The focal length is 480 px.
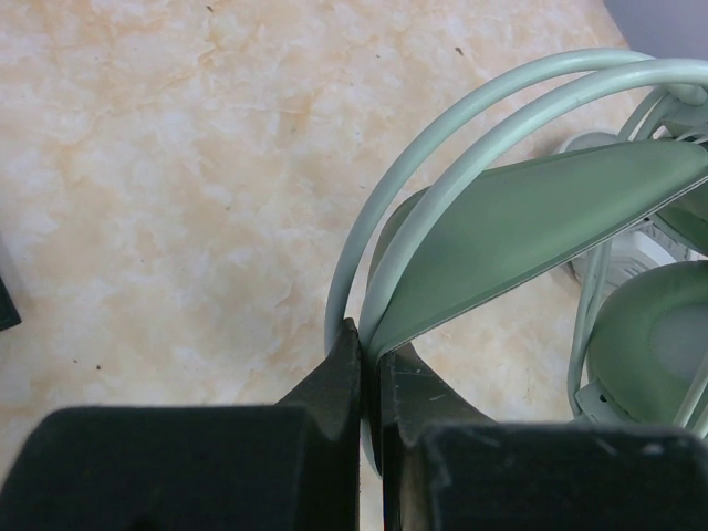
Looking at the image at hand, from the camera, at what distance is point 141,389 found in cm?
35.8

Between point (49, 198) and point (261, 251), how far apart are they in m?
0.161

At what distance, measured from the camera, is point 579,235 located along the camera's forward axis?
11.5 cm

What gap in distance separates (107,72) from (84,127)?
5.4 cm

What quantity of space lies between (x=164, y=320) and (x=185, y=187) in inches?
4.37

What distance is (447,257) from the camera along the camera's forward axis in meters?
0.116

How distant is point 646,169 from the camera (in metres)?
0.120

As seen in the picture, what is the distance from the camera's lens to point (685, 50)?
685 millimetres

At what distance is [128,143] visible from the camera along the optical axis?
0.395m

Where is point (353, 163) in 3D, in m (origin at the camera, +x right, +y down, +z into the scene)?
(0.000, -0.100, 0.468)

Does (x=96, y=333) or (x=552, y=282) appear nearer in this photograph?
(x=96, y=333)

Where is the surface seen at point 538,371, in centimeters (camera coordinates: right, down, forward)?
(19.4, 11.1, 49.5)

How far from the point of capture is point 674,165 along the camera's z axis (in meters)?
0.119

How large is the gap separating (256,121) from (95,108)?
12.8cm

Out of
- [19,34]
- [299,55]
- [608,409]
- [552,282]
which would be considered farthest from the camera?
[552,282]

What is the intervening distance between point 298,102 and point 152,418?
1.504 ft

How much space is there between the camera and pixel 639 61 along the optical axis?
11.0 cm

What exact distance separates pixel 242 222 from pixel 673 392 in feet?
1.099

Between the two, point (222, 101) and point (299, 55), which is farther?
point (299, 55)

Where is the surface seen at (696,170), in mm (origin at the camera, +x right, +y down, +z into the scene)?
(89, -25, 119)

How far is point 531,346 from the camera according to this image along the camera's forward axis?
0.499m

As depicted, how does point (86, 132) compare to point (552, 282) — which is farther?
point (552, 282)

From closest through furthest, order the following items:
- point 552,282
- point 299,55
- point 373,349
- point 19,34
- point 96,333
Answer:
point 373,349
point 96,333
point 19,34
point 299,55
point 552,282
